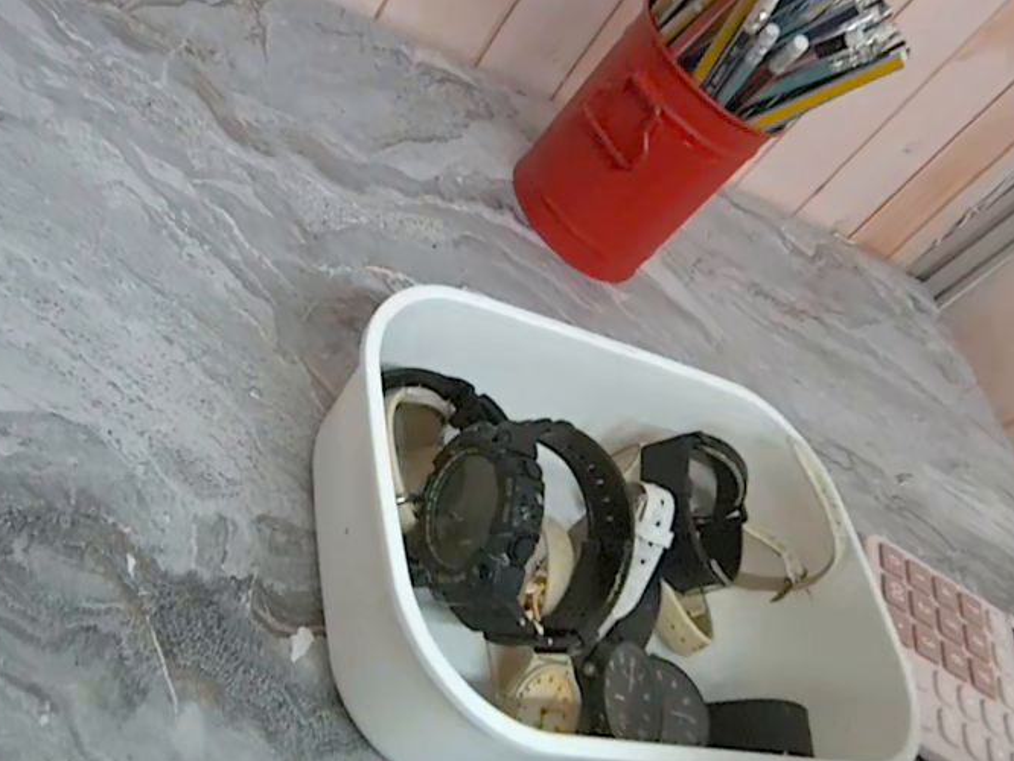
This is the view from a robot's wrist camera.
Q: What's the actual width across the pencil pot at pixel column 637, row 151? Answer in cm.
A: 10.7 cm
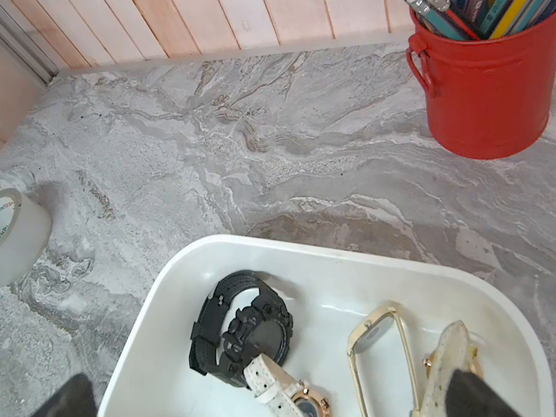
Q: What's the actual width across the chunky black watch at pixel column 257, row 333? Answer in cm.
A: 7.5 cm
